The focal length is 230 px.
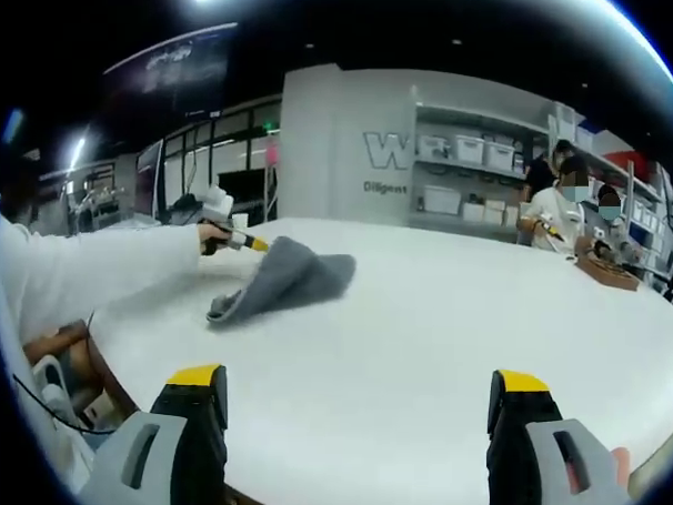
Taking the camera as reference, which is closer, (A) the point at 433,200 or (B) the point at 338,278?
(B) the point at 338,278

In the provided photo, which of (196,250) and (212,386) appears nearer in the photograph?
(212,386)

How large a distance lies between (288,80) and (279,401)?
11.284 feet

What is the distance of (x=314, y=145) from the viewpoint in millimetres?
2696

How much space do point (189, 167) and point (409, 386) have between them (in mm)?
5224

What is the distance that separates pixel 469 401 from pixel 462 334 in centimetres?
14.3

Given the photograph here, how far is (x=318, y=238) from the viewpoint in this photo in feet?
2.982

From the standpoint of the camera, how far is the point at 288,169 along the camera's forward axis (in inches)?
111.01

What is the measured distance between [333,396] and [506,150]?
96.24 inches

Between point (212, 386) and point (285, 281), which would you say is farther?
point (285, 281)

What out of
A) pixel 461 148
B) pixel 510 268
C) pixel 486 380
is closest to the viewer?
pixel 486 380

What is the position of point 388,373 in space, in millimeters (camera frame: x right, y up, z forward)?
(62, -150, 258)

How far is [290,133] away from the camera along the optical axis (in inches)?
105.94

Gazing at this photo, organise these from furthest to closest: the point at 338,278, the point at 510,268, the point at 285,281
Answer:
the point at 510,268, the point at 338,278, the point at 285,281

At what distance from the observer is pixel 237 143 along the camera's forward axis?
3.538 metres

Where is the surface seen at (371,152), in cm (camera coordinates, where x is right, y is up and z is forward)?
(41.2, 122.7, 266.6)

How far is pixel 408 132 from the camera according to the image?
2.473m

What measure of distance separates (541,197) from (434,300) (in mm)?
1323

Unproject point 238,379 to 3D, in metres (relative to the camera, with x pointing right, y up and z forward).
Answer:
(-0.122, -0.151, 0.237)

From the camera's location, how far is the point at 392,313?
397 millimetres

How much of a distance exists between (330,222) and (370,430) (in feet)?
3.674

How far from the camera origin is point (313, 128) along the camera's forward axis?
8.653 feet

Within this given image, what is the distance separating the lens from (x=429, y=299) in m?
0.447
